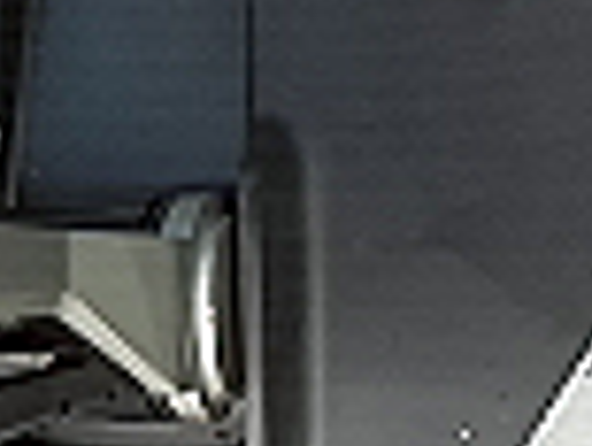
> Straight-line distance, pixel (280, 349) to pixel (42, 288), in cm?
~19.0 cm
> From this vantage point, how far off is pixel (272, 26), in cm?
~40.4 cm
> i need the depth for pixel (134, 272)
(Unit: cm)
~27.6 cm
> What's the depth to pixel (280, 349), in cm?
~38.4 cm
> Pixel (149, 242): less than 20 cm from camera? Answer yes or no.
No
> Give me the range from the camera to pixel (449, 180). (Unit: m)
~0.385 m
